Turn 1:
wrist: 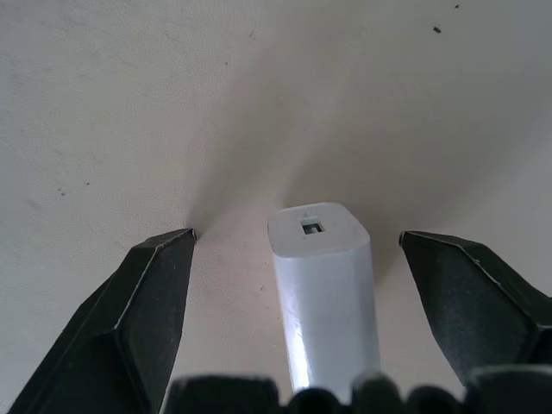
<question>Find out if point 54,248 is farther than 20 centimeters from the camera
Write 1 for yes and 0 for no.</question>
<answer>0</answer>
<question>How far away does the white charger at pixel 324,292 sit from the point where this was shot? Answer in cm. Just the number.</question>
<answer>7.9</answer>
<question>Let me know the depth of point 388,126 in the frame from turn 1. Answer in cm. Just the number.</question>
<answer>10.1</answer>
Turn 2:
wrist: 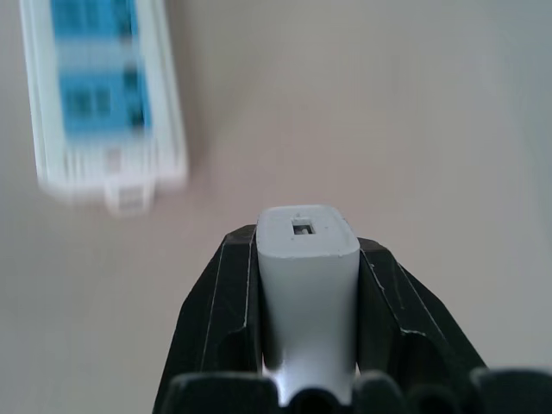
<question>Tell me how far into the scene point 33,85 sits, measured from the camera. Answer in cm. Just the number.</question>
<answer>14.5</answer>
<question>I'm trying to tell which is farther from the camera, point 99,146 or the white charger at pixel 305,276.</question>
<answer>point 99,146</answer>
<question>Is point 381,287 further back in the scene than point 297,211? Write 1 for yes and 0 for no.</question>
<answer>0</answer>
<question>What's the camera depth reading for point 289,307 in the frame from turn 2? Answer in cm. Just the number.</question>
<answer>7.2</answer>
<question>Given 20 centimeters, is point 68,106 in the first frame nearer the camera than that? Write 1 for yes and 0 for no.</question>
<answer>1</answer>
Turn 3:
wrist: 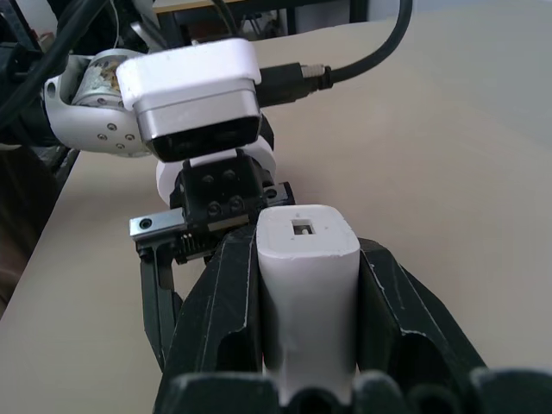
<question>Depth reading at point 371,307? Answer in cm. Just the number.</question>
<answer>6.6</answer>
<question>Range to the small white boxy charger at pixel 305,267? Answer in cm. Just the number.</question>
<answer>6.8</answer>
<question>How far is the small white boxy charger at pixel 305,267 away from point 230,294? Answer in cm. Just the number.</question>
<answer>1.6</answer>
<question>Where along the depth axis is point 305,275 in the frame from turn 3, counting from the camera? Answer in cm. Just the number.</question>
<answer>6.8</answer>
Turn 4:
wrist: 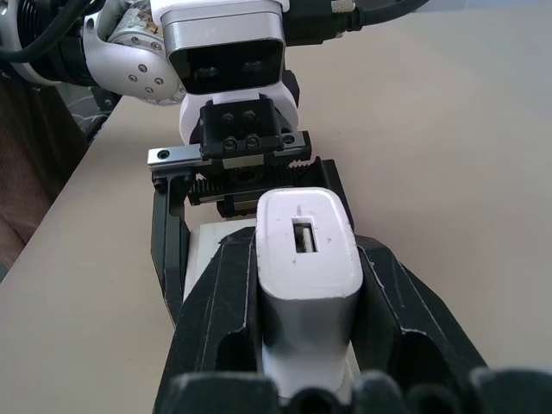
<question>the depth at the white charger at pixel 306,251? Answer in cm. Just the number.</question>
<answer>7.8</answer>
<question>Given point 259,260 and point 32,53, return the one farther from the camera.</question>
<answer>point 32,53</answer>
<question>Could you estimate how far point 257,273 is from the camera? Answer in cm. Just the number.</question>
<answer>7.3</answer>
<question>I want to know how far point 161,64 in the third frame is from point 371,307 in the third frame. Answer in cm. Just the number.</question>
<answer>8.9</answer>
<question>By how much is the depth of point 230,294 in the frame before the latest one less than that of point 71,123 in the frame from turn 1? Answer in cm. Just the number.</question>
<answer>3.7</answer>
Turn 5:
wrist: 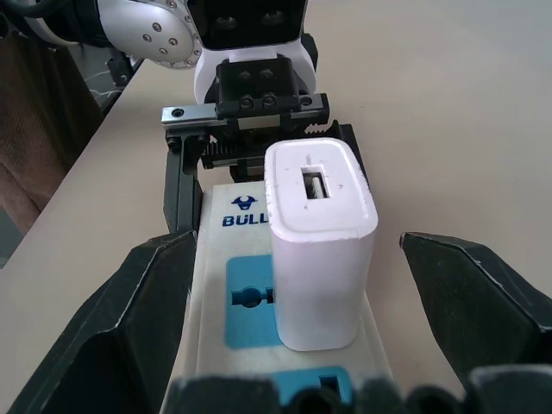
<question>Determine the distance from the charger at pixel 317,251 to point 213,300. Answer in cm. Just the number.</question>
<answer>5.1</answer>
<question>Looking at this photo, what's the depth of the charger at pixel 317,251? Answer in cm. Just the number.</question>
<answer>7.2</answer>
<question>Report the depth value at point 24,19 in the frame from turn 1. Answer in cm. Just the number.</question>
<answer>9.1</answer>
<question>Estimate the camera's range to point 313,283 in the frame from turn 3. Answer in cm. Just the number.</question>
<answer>6.8</answer>
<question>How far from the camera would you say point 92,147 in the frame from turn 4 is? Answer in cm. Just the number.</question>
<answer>31.3</answer>
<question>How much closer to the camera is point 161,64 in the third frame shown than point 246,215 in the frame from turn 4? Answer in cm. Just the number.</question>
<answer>8.0</answer>
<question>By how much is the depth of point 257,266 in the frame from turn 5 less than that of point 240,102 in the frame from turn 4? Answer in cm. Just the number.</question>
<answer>3.5</answer>
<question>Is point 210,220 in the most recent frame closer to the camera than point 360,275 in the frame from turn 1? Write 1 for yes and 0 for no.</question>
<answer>0</answer>
